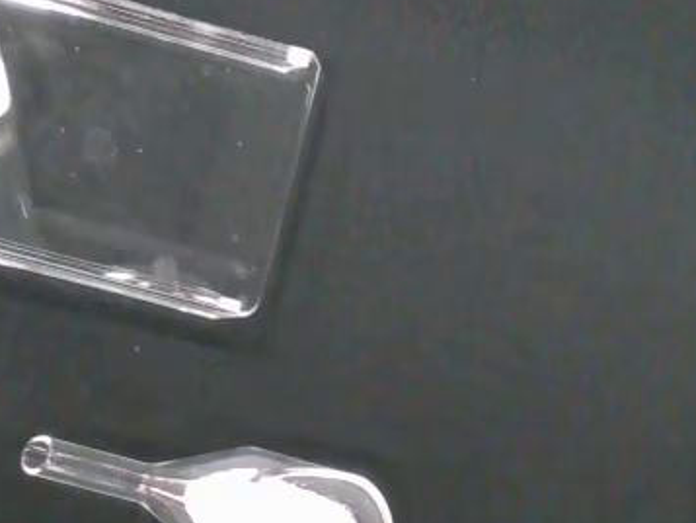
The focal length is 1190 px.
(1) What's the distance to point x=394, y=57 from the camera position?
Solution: 40.9 cm
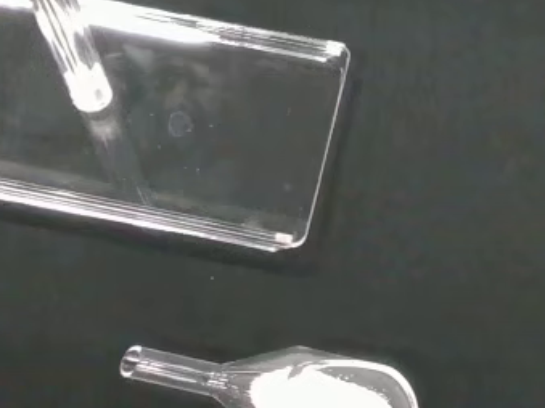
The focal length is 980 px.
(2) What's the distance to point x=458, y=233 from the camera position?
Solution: 38.3 cm
